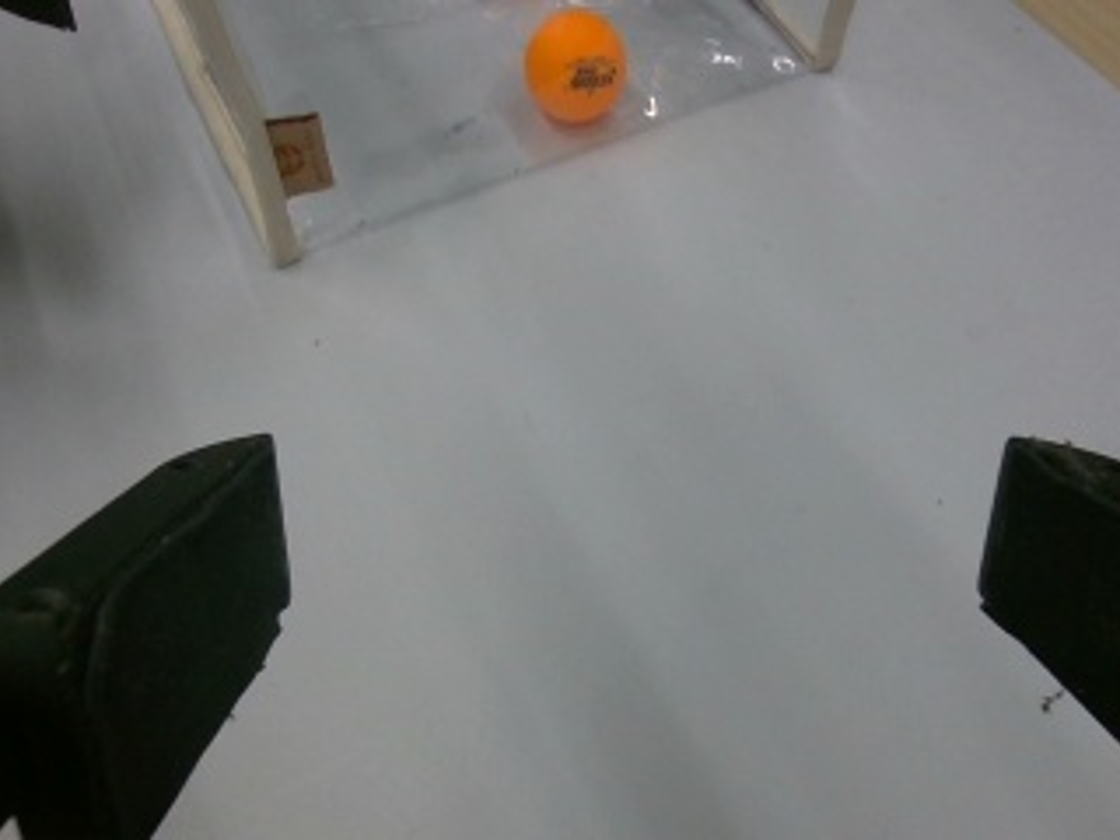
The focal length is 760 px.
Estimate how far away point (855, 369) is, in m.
0.26
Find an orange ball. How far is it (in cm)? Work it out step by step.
Location: (579, 54)
Edge pixels: (526, 64), (624, 64)
Span in pixels = 624 - 526 = 98 px
True span ≈ 3.8 cm
Distance from the camera = focal length * true span / span in pixels = 760 * 3.8 / 98 = 29.5 cm
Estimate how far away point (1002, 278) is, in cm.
27.8
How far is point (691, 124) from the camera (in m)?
0.31
